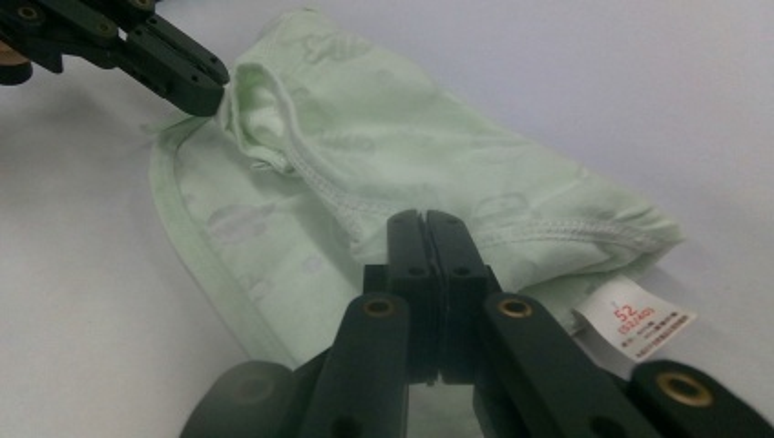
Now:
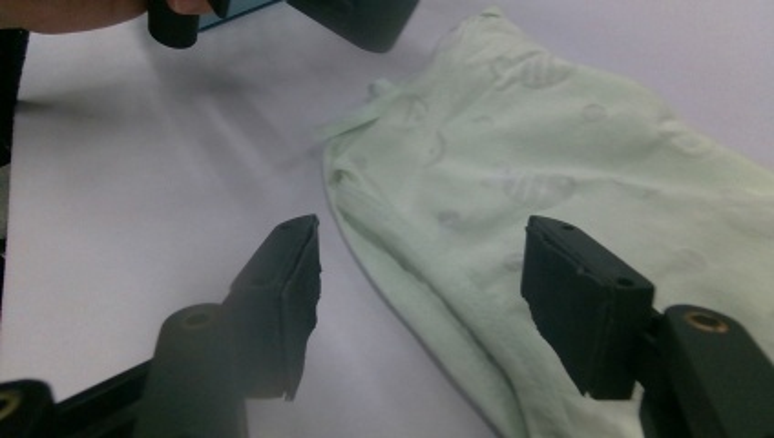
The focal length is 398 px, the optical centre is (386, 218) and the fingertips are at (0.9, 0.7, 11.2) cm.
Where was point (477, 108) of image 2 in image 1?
[294, 80]
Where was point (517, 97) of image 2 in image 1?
[327, 69]
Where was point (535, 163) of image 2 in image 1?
[345, 125]
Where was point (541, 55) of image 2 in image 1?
[345, 33]
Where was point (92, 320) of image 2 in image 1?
out of view
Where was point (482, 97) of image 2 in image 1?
[298, 70]
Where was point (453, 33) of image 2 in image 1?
[275, 20]
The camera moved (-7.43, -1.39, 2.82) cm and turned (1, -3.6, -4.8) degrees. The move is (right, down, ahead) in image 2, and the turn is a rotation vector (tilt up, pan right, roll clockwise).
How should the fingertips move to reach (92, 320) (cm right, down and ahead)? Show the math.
Match in image 1: out of view, so can't triangulate
Depth ≈ 15.2 cm
Right of the camera ≈ -11.4 cm
Down from the camera ≈ 3.9 cm
Offset = (right, down, depth) - fingertips = (-11.4, 3.9, 15.2) - (0.9, 0.7, 11.2) = (-12.3, 3.2, 4.0) cm
Would closing now pinch that exact spot? no
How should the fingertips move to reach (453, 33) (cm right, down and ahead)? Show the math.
Match in image 1: (275, 20)
Lens distortion: small
With the camera's turn undone = (275, 20) rotated by (-1, 3.6, 4.8) degrees = (318, 24)
Shift in x = 318 - 453 = -135 px
Pixels from centre = 318 - 386 = -68 px
Depth = (focal length · move right - pixels from centre · move ahead) / shift = (398 · (-7.43) - (-68) · 2.82) / (-135) = (-2957.14 - (-191.76)) / (-135) = -2765.38 / (-135) = 20.5 cm
Right of the camera = (x - centre x) · depth / focal length = (453 - 386) · 20.5 / 398 = 3.5 cm
Down from the camera = (y - centre y) · depth / focal length = (33 - 218) · 20.5 / 398 = -9.5 cm
Offset = (right, down, depth) - fingertips = (3.5, -9.5, 20.5) - (0.9, 0.7, 11.2) = (2.6, -10.2, 9.3) cm
Would closing now pinch that exact spot? no
